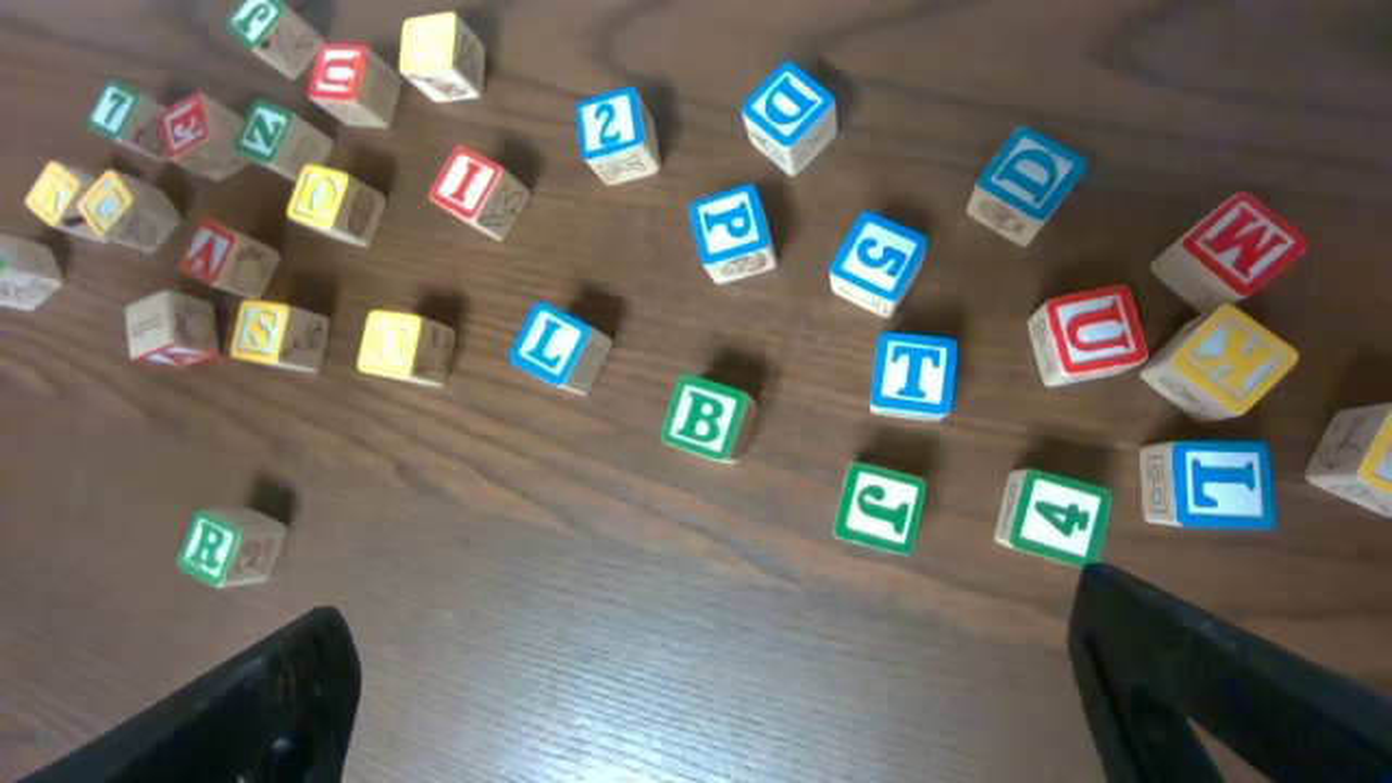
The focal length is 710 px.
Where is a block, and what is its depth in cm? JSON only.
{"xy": [1225, 359], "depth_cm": 25.0}
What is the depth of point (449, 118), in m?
0.38
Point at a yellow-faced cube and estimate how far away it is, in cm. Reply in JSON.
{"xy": [407, 344], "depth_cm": 32.8}
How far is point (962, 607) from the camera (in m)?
0.29
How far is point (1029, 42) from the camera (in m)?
0.31
